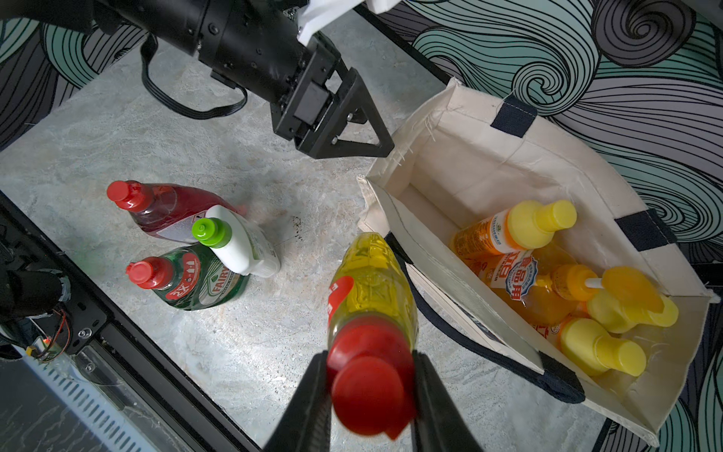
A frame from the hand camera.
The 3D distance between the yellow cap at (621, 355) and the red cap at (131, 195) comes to 50.1 cm.
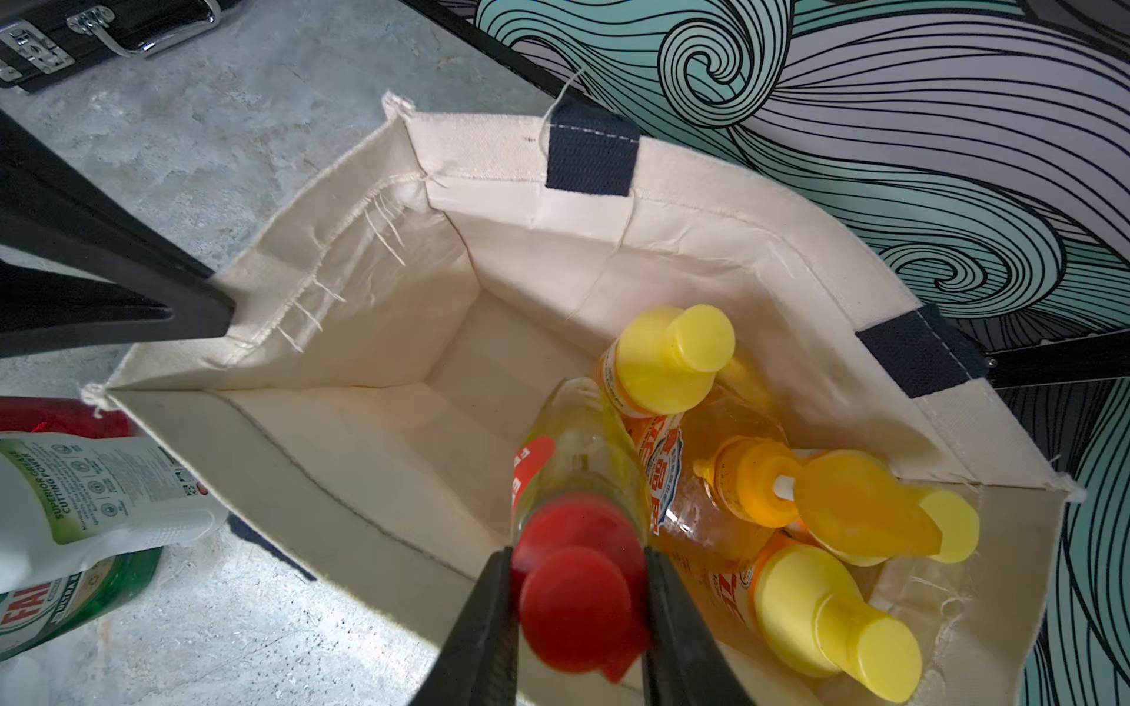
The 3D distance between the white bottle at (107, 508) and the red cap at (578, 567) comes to 34.4 cm.
